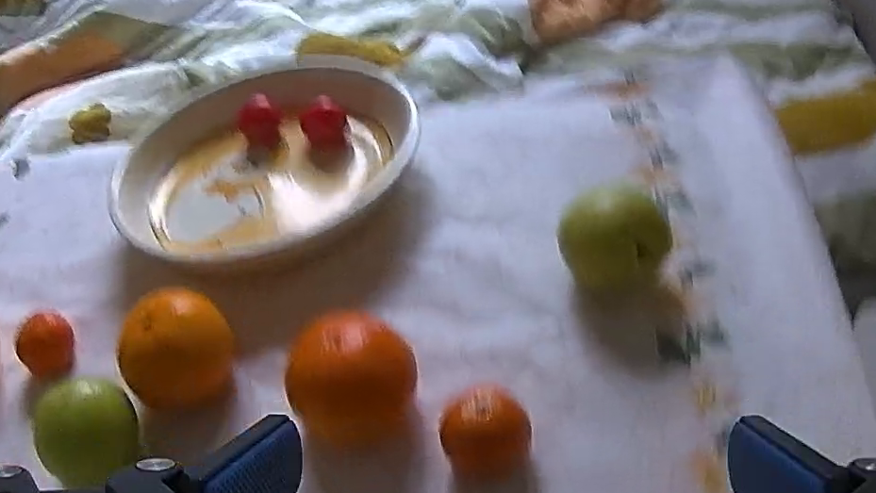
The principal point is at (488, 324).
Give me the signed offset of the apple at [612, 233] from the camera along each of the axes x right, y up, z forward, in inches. (1.9, 0.4, 12.5)
